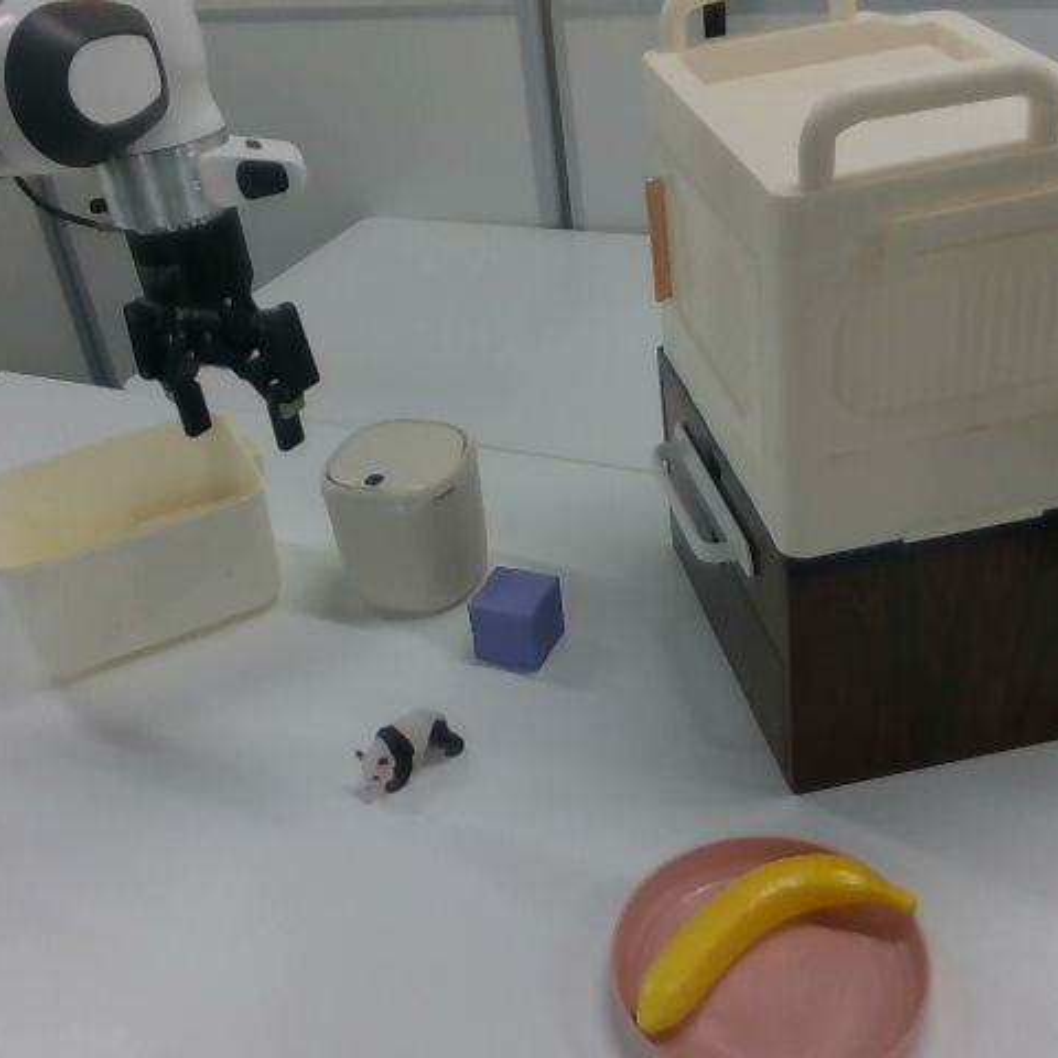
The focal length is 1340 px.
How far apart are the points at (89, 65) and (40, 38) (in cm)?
2.8
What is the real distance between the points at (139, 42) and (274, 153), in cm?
11.4
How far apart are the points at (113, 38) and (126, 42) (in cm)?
1.0
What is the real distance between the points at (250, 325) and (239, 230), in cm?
6.3
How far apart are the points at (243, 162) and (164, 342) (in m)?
0.175
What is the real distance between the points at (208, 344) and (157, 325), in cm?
6.5
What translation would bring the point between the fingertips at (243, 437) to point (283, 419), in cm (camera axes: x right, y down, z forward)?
3.6, -0.9, -4.3
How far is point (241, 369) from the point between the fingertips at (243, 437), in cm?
7.6
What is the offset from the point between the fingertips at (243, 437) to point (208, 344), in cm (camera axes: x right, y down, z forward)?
-1.2, -5.9, -6.0
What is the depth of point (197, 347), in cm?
92.7
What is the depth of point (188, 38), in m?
0.819
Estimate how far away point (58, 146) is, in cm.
74.4
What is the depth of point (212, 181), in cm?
84.6
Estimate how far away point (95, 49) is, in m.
0.740
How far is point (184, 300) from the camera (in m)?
0.878
